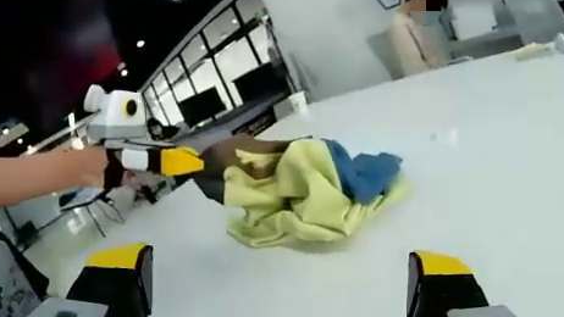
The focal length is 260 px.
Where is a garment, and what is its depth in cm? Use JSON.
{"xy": [298, 204], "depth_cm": 28.5}
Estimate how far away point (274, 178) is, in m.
0.30
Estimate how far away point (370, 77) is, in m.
2.50
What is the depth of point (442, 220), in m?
0.21
